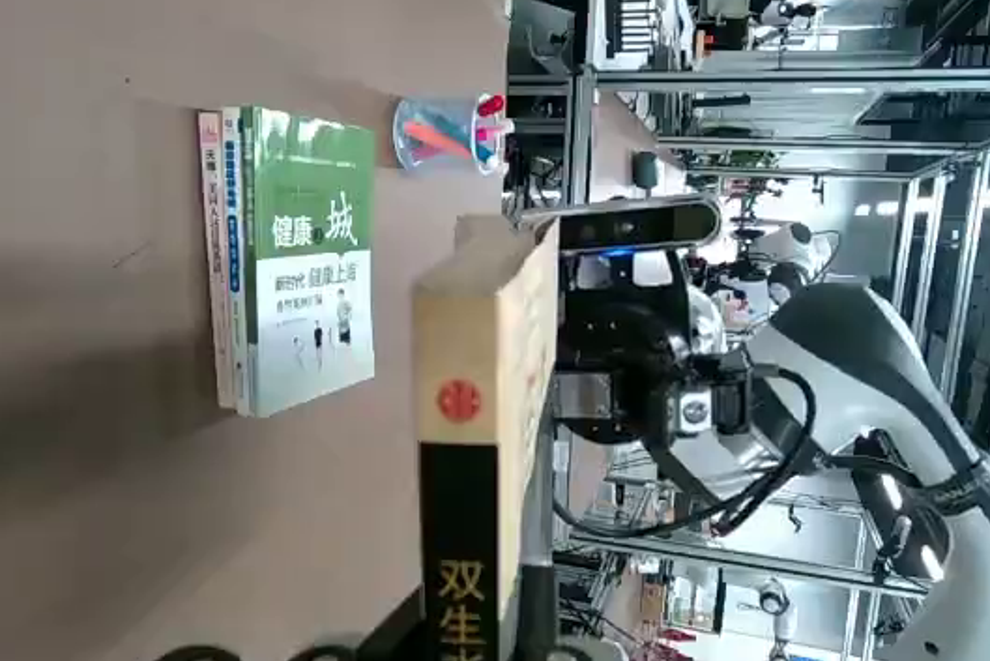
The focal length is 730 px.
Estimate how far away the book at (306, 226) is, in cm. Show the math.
Physical size ≈ 23.6 cm
Endpoints: (306, 117), (306, 399)
Apparent size = 399 - 117 = 282 px
Distance from the camera = focal length * physical size / apparent size = 730 * 23.6 / 282 = 61.1 cm
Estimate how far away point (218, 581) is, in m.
0.605
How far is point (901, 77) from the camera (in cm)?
152.2
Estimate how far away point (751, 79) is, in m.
1.643
